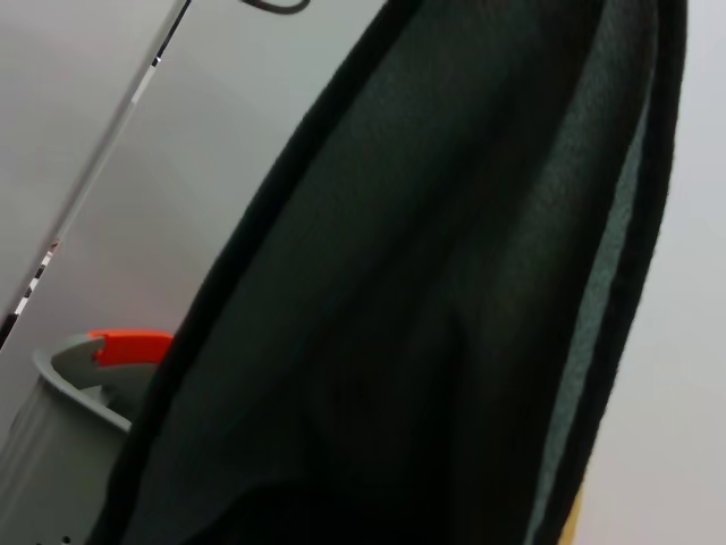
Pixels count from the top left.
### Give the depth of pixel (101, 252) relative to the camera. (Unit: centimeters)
56.2 centimeters

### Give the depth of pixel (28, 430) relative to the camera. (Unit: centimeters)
32.7 centimeters

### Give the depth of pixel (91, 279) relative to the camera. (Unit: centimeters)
56.3 centimeters

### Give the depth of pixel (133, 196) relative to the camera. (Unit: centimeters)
56.4 centimeters

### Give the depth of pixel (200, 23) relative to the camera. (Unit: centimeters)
56.1 centimeters

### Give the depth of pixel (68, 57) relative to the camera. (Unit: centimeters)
53.6 centimeters

